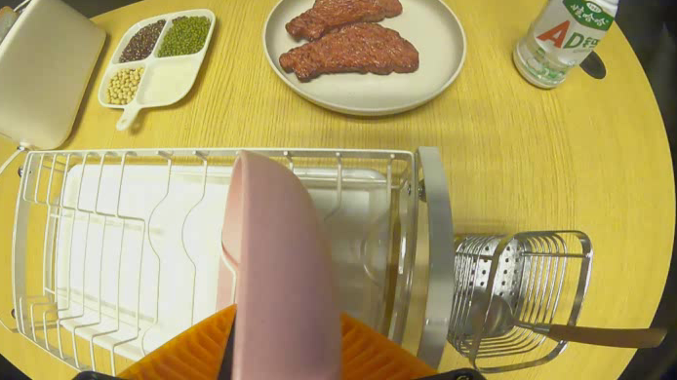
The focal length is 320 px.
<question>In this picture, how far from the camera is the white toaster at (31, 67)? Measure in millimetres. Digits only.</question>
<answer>217</answer>
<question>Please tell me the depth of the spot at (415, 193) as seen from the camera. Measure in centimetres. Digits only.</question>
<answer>18.6</answer>
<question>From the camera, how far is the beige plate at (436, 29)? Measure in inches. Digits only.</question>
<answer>11.3</answer>
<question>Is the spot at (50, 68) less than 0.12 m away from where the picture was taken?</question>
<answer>Nope</answer>
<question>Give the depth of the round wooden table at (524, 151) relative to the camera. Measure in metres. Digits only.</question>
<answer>0.262</answer>
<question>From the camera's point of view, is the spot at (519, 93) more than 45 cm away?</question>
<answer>Nope</answer>
